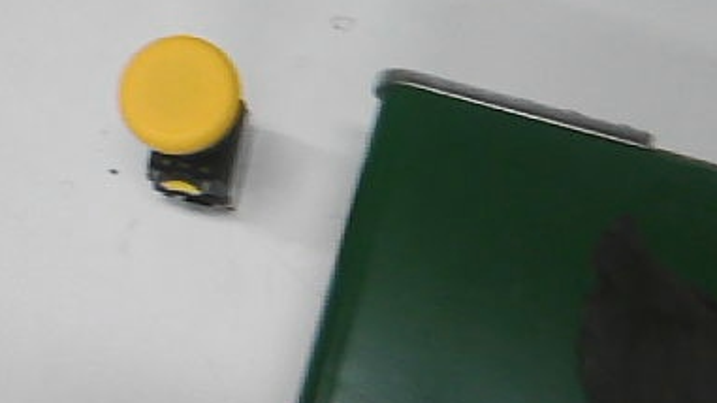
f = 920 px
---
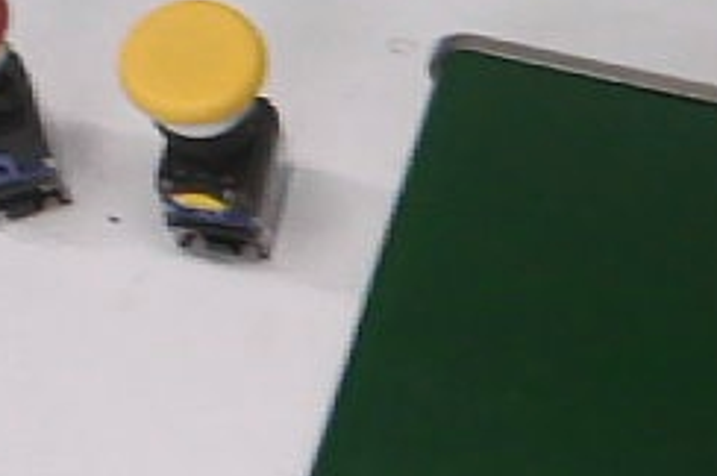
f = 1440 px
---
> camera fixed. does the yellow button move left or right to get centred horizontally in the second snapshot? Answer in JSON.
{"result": "right"}
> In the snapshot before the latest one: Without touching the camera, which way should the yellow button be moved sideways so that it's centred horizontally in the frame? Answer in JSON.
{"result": "right"}
